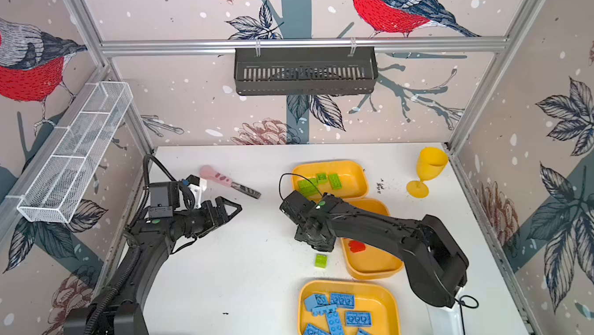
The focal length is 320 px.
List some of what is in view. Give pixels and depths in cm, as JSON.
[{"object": "blue brick left horizontal", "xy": [313, 333], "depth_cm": 79.0}, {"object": "blue roof-shaped brick", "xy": [312, 301], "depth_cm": 83.1}, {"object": "blue brick upright", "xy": [336, 331], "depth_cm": 79.9}, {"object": "blue brick", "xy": [354, 318], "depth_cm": 81.3}, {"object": "blue brick bottom vertical", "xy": [321, 310], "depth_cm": 82.3}]
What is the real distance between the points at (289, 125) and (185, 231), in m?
0.649
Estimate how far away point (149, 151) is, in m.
1.270
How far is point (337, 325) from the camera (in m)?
0.807
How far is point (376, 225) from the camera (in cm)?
58.9
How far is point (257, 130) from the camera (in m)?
1.246
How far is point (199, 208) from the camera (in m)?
0.778
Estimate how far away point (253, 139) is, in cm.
127.6
